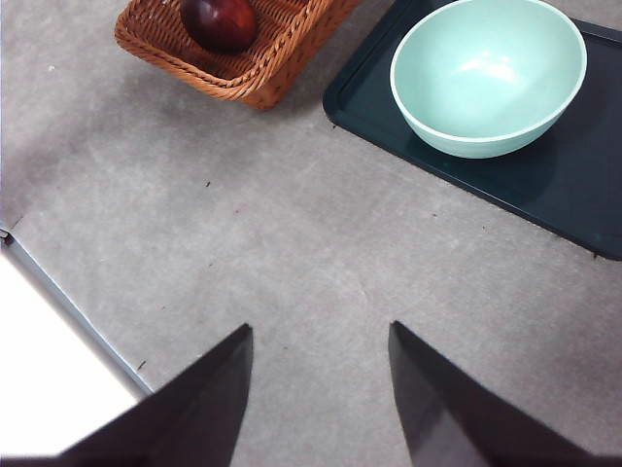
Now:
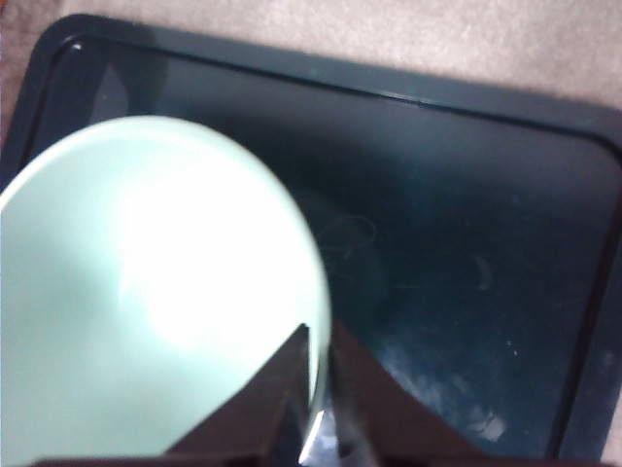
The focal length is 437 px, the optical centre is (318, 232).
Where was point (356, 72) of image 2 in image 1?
[587, 29]
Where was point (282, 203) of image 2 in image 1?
[574, 29]
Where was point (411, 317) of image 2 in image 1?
[592, 136]
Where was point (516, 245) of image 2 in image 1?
out of view
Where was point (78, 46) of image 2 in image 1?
out of view
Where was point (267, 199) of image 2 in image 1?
[567, 28]
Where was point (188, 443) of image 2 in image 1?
on the gripper
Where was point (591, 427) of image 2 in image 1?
out of view
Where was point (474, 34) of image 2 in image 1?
out of view
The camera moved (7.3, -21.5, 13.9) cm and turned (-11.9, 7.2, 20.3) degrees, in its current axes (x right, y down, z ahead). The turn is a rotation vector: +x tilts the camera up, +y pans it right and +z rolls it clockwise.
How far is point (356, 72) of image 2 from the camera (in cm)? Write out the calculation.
Match in image 1: (587, 29)
Lens distortion: small
Corrected for the turn = (587, 29) rotated by (11.9, -7.2, -20.3) degrees = (442, -160)
Shift in y = -160 - 72 = -232 px
Pixels from centre = -160 - 232 = -392 px
Depth = (focal length × move down - pixels from centre × move ahead) / shift = (437 × (-21.5) - (-392) × 13.9) / (-232) = (-9395.5 - (-5448.8)) / (-232) = -3946.7 / (-232) = 17.0 cm
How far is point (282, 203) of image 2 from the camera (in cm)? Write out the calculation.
Match in image 1: (574, 29)
Lens distortion: small
Corrected for the turn = (574, 29) rotated by (11.9, -7.2, -20.3) degrees = (429, -156)
Shift in y = -156 - 203 = -359 px
Pixels from centre = -156 - 232 = -388 px
Depth = (focal length × move down - pixels from centre × move ahead) / shift = (437 × (-21.5) - (-388) × 13.9) / (-359) = (-9395.5 - (-5393.2)) / (-359) = -4002.3 / (-359) = 11.1 cm
